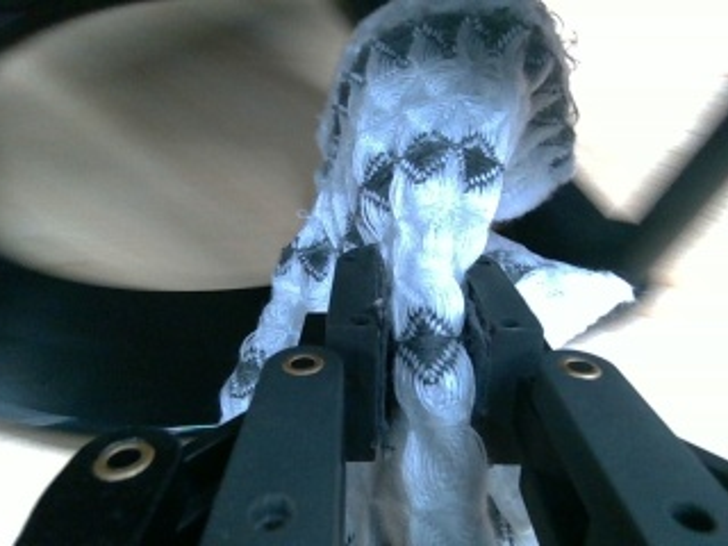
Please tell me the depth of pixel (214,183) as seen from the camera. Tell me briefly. Its depth is about 16.7cm.
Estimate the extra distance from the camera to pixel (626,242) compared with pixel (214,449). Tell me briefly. Something like 10.2cm.
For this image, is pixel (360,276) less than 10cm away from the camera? Yes.
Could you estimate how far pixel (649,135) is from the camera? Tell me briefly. The camera is 20.9cm from pixel (649,135).
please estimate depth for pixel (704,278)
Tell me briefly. The depth is 16.2cm.
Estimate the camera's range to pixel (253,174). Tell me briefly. Its depth is about 17.2cm.
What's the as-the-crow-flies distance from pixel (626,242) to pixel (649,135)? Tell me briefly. I get 7.0cm.
